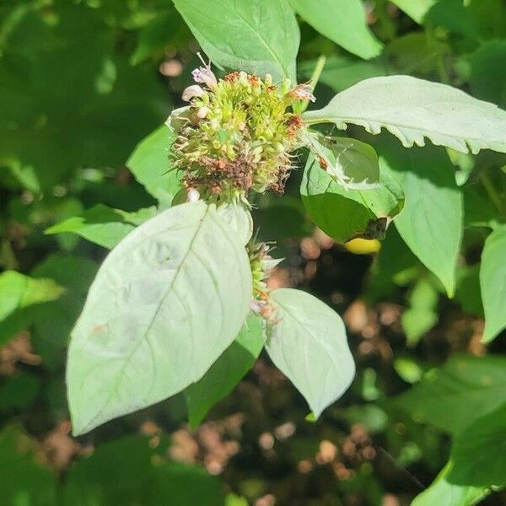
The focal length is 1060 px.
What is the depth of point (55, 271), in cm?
29.8
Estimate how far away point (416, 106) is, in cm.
19.8
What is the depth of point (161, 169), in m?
0.243
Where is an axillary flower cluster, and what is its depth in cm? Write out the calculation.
Position in the image: (237, 134)
Opposite edges: (185, 186), (289, 82)
Apparent size = √((289 − 185)² + (186 − 82)²) = 147 px
Actual size ≈ 2.8 cm
Depth = focal length × actual size / apparent size = 1060 × 2.8 / 147 = 20.2 cm
